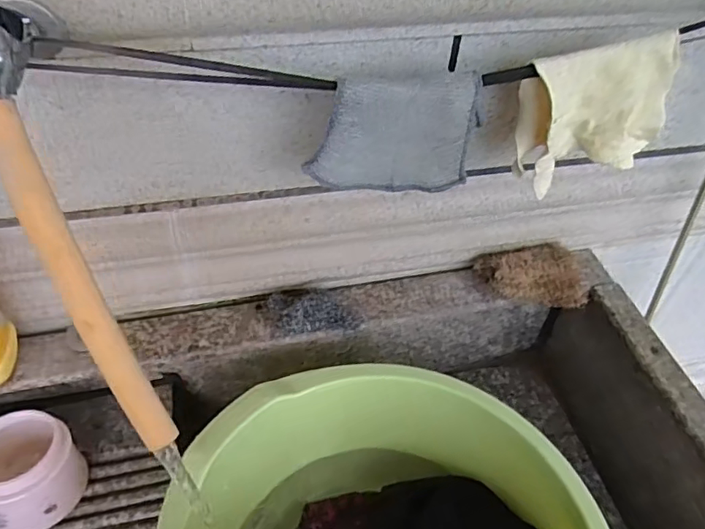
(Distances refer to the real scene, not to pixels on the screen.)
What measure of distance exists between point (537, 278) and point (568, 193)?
10.0 centimetres

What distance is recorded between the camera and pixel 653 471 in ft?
2.176

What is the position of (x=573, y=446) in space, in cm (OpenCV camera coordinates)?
(29.9, 24.6, 76.9)

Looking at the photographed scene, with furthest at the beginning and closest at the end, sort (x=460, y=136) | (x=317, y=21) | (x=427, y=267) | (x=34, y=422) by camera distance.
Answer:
(x=427, y=267) > (x=34, y=422) > (x=460, y=136) > (x=317, y=21)

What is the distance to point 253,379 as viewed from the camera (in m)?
0.745

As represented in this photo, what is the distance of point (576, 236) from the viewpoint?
701 millimetres

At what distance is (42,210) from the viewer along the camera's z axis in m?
0.328

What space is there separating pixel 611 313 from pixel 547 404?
0.683 feet

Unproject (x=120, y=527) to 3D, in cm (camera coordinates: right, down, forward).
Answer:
(-23.0, 26.1, 56.4)

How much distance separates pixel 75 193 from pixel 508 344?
0.607 metres

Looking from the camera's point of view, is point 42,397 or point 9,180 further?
point 42,397

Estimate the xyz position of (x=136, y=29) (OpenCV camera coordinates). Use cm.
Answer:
(-15.1, -16.4, 39.9)

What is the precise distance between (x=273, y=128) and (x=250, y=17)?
0.111 meters

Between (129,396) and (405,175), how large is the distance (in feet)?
0.912

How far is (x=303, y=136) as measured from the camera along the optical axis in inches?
20.44

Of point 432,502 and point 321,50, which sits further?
point 432,502

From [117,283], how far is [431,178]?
0.339 m

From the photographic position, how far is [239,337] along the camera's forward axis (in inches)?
24.56

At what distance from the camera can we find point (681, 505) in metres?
0.624

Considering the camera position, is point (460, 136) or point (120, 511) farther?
point (120, 511)

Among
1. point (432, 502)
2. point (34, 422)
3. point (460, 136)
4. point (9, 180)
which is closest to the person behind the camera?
point (9, 180)

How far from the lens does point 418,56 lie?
489 mm

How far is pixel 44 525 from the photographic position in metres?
0.547
